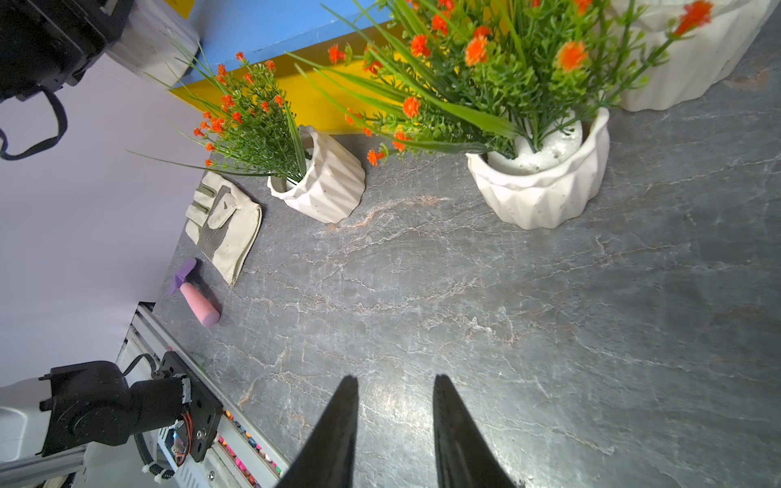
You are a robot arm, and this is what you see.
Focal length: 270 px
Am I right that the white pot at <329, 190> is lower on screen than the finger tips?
No

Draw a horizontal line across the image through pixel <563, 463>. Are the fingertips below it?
No

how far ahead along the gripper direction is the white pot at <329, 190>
22.6 centimeters

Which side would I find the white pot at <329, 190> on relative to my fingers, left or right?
Left

